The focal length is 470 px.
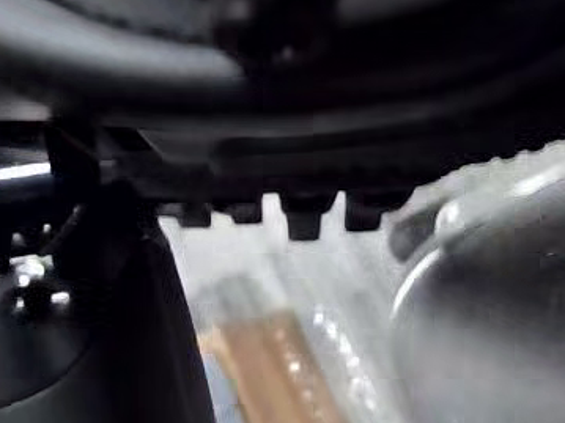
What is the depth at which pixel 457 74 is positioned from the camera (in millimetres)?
59

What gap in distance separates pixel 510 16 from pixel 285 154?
0.03m

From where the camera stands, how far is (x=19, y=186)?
0.194ft

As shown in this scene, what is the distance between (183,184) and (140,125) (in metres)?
0.02

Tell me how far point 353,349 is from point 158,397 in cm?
63.6

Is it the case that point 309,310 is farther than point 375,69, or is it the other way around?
point 309,310

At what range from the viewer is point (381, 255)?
2.082 ft

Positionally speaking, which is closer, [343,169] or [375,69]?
[375,69]

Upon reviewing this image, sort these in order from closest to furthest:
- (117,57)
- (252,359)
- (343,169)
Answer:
1. (117,57)
2. (343,169)
3. (252,359)

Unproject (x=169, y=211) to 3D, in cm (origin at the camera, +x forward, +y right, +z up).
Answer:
(8.6, -2.1, 0.0)

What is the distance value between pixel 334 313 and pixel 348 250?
0.09 meters

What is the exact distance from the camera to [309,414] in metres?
0.61

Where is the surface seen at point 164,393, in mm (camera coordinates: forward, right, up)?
(57, -15, -23)

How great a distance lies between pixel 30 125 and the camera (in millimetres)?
61

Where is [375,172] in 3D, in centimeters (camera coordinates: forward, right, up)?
(8.4, 1.5, 0.6)

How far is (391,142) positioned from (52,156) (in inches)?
1.85

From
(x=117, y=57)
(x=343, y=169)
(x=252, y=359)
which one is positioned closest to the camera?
(x=117, y=57)

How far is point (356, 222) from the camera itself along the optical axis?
11.5 centimetres

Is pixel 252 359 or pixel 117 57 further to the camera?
pixel 252 359

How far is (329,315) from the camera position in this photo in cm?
66.9

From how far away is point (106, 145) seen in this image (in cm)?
6.8

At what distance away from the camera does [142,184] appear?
0.08m

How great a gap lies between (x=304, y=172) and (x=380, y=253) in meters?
0.57
